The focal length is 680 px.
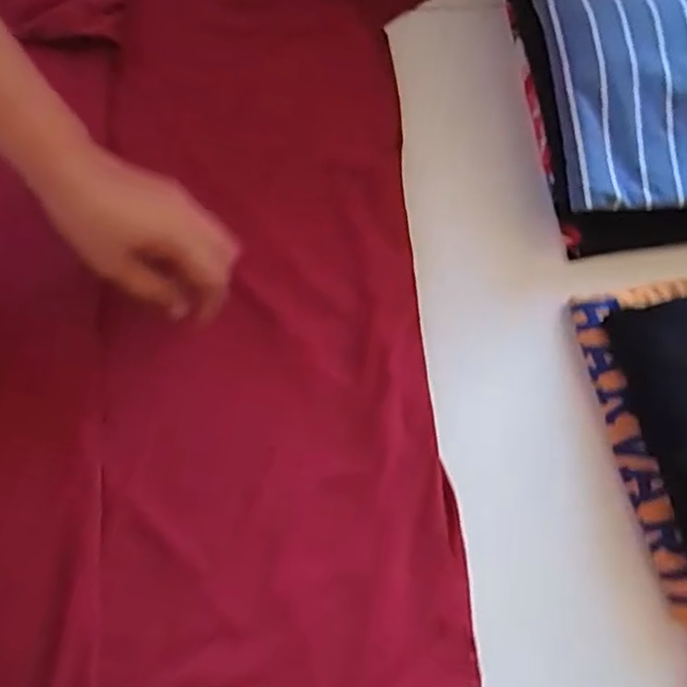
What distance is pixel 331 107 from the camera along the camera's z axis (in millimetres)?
528

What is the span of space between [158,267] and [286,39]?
0.252 m

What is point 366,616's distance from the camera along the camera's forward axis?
0.467 meters

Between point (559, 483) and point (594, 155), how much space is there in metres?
0.235

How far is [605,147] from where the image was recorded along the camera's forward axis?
1.527 feet

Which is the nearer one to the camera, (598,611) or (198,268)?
(198,268)

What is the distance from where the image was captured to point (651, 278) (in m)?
0.519

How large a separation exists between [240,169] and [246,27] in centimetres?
13.7

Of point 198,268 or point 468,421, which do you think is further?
point 468,421

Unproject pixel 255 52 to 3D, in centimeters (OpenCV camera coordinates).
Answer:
(-7.4, -24.6, 53.7)

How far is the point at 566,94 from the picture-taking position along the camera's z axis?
0.488 metres

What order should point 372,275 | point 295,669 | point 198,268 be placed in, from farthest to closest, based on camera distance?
point 372,275 → point 295,669 → point 198,268

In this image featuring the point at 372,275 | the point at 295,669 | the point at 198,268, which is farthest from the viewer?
the point at 372,275

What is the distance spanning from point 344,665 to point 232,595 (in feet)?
0.265

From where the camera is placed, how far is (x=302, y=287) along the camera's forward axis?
50.3 centimetres

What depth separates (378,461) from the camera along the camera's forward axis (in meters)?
0.487

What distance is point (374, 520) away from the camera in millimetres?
477

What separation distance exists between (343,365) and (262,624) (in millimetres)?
173

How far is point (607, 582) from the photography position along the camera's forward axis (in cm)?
51.0

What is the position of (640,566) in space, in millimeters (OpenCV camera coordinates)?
(195, 142, 498)

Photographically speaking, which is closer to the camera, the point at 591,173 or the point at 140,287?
the point at 140,287

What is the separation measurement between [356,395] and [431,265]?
0.154 metres

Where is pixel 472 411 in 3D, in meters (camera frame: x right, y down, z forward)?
(0.099, 0.049, 0.559)
